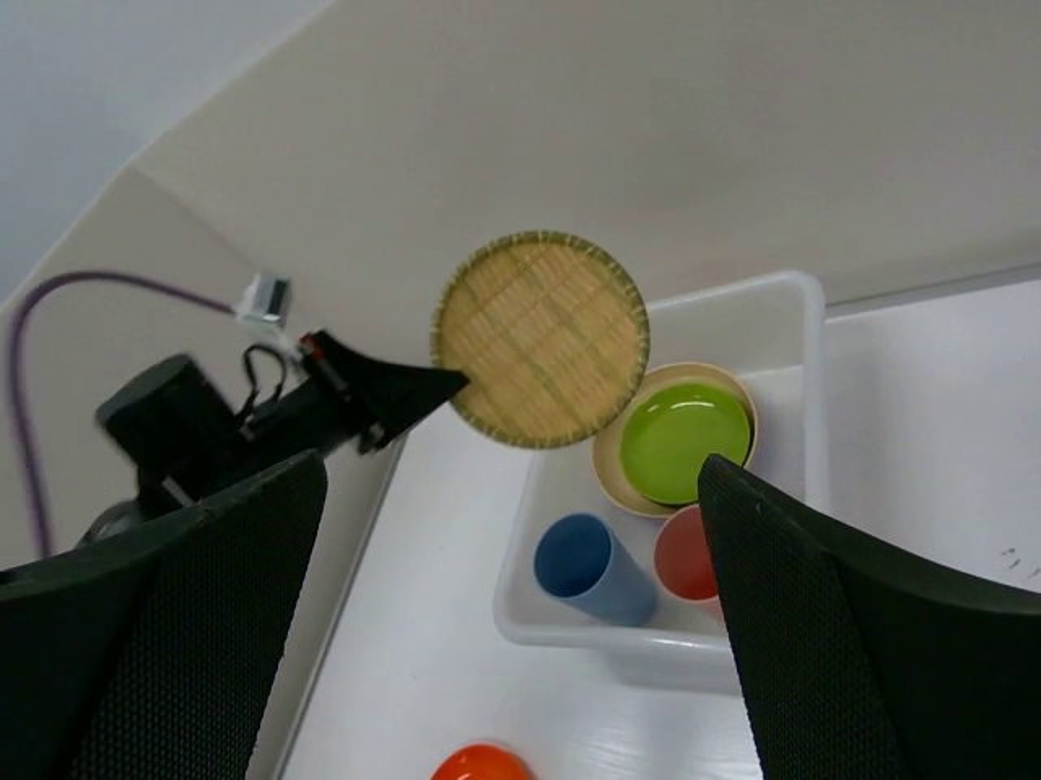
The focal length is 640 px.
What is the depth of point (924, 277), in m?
0.700
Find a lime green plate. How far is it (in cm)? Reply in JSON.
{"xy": [685, 423], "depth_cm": 74.0}
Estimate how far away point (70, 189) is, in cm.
96.4
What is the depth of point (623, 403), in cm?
50.5
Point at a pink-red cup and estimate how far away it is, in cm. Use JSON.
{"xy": [685, 572], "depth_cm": 55.1}
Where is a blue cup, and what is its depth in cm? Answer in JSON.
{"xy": [583, 567], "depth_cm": 64.5}
